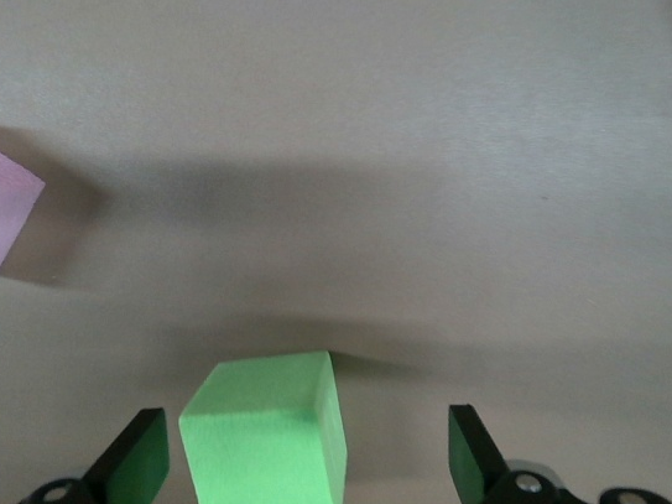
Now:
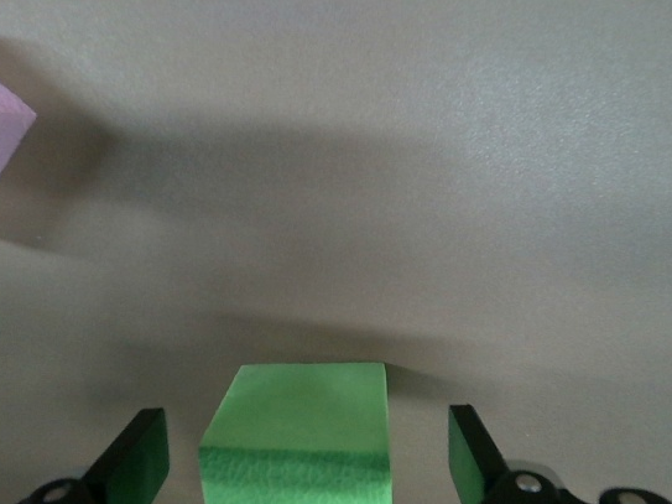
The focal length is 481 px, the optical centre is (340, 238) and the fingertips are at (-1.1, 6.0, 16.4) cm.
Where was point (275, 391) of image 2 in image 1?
[241, 378]
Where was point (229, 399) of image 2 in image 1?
[205, 387]
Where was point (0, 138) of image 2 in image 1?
[19, 204]
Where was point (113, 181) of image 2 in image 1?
[108, 228]
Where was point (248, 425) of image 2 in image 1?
[216, 403]
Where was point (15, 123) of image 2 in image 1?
[29, 192]
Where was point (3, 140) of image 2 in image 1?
[21, 206]
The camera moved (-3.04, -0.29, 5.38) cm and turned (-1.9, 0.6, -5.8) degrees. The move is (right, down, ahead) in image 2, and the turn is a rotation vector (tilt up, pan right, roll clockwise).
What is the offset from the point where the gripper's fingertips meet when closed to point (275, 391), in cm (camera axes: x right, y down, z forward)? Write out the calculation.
In image 1: (241, 378)
Lens distortion: small
Without the rotation = (241, 378) rotated by (1.9, -0.6, 5.8) degrees = (224, 350)
Parallax in x = 224 - 275 = -51 px
Pixels from centre = 224 - 340 = -116 px
Depth = (focal length * move right - pixels from centre * move ahead) / parallax = (481 * (-3.04) - (-116) * 5.38) / (-51) = (-1462.24 - (-624.08)) / (-51) = -838.16 / (-51) = 16.4 cm
Right of the camera = (x - centre x) * depth / focal length = (275 - 340) * 16.4 / 481 = -2.2 cm
Down from the camera = (y - centre y) * depth / focal length = (391 - 238) * 16.4 / 481 = 5.2 cm
Offset = (right, down, depth) - fingertips = (-2.2, 5.2, 16.4) - (-1.1, 6.0, 16.4) = (-1.1, -0.8, 0.0) cm
If I closed now, would that point be between the fingertips? yes
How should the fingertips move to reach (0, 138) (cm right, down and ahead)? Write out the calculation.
In image 1: (19, 204)
Lens distortion: small
Without the rotation = (19, 204) rotated by (1.9, -0.6, 5.8) degrees = (16, 155)
Parallax in y = 155 - 138 = 17 px
Pixels from centre = 155 - 238 = -83 px
Depth = (focal length * move down - pixels from centre * move ahead) / parallax = (481 * (-0.29) - (-83) * 5.38) / 17 = (-139.49 - (-446.54)) / 17 = 307.05 / 17 = 18.1 cm
Right of the camera ≈ -13.0 cm
Down from the camera ≈ -3.8 cm
Offset = (right, down, depth) - fingertips = (-13.0, -3.8, 18.1) - (-1.1, 6.0, 16.4) = (-11.9, -9.8, 1.7) cm
If I closed now, would that point be between the fingertips? no
